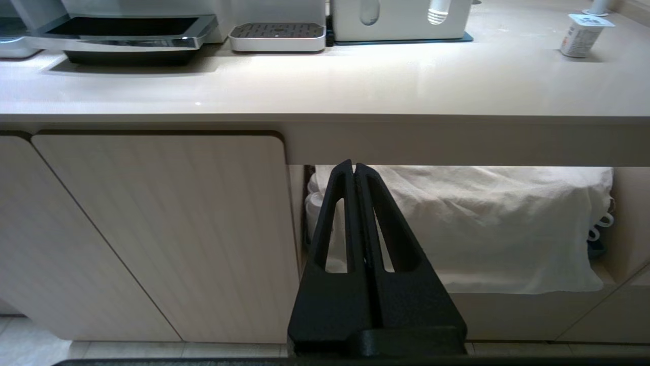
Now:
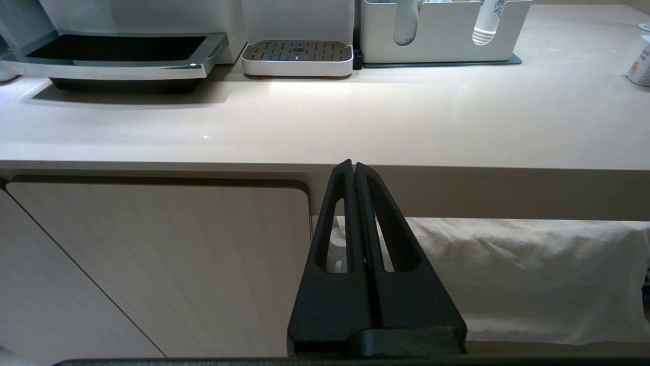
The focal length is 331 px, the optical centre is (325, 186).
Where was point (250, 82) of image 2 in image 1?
[237, 56]
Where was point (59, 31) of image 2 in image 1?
[70, 15]
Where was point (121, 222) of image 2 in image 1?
[127, 172]
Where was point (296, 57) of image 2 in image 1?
[276, 35]
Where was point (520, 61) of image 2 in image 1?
[472, 38]
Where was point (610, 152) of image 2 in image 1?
[530, 104]
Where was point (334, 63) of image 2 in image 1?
[309, 39]
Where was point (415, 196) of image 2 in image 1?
[372, 143]
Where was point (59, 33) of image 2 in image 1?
[70, 16]
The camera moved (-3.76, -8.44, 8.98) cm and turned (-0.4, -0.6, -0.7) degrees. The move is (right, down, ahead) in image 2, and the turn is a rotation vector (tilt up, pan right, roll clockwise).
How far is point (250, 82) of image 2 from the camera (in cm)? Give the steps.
Match in image 1: (237, 56)
Lens distortion: small
Corrected for the turn = (237, 56) rotated by (0.4, 0.6, 0.7) degrees = (242, 53)
Disparity in y = 53 - 82 = -29 px
Pixels from centre = 53 - 186 = -133 px
Depth = (focal length * move down - pixels from centre * move ahead) / disparity = (331 * (-8.44) - (-133) * 8.98) / (-29) = (-2793.64 - (-1194.34)) / (-29) = -1599.3 / (-29) = 55.1 cm
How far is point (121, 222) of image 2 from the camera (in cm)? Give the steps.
Match in image 1: (127, 172)
Lens distortion: small
Corrected for the turn = (127, 172) rotated by (0.4, 0.6, 0.7) degrees = (132, 167)
Disparity in y = 167 - 222 = -55 px
Pixels from centre = 167 - 186 = -19 px
Depth = (focal length * move down - pixels from centre * move ahead) / disparity = (331 * (-8.44) - (-19) * 8.98) / (-55) = (-2793.64 - (-170.62)) / (-55) = -2623.02 / (-55) = 47.7 cm
